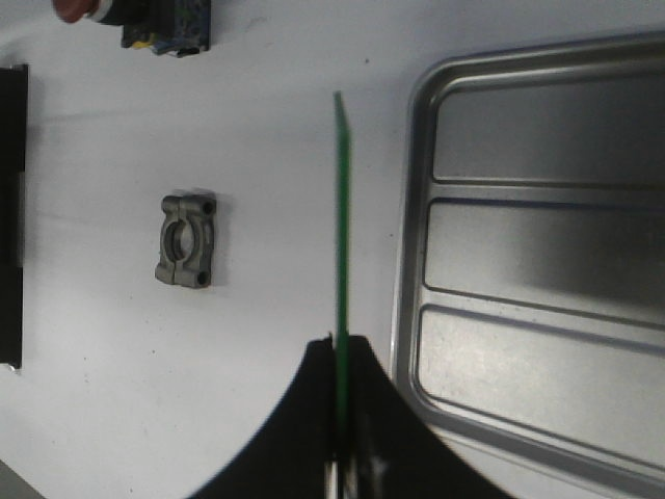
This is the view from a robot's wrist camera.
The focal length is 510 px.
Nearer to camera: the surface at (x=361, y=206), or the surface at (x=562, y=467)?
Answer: The surface at (x=562, y=467).
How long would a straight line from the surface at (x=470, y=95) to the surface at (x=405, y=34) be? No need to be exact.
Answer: It comes to 4 centimetres.
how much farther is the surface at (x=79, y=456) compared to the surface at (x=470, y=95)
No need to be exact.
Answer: That's about 20 centimetres.
